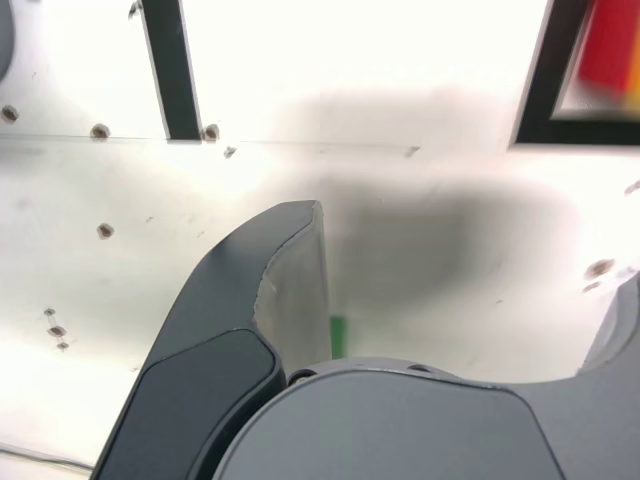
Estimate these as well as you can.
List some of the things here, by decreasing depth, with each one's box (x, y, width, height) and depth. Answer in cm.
green block: [330, 316, 17, 43]; 28.3 cm
red block: [578, 0, 62, 96]; 18.4 cm

